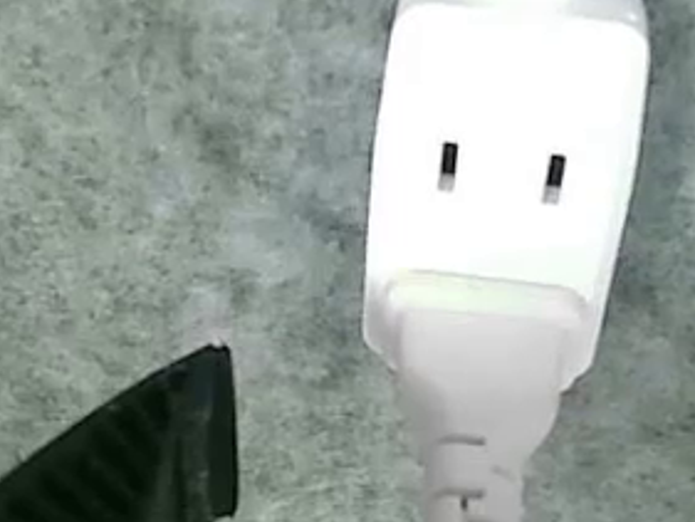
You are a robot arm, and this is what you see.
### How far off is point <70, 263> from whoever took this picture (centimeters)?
17.0 cm, roughly.

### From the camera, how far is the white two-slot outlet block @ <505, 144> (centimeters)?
12.4 cm or so.

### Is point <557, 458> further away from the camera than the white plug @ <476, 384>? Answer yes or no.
Yes.

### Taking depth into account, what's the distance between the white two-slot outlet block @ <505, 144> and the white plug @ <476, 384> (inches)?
The distance is about 1.2 in.

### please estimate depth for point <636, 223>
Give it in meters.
Point <636, 223> sits about 0.151 m away.

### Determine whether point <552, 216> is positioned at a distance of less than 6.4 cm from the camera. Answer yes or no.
No.

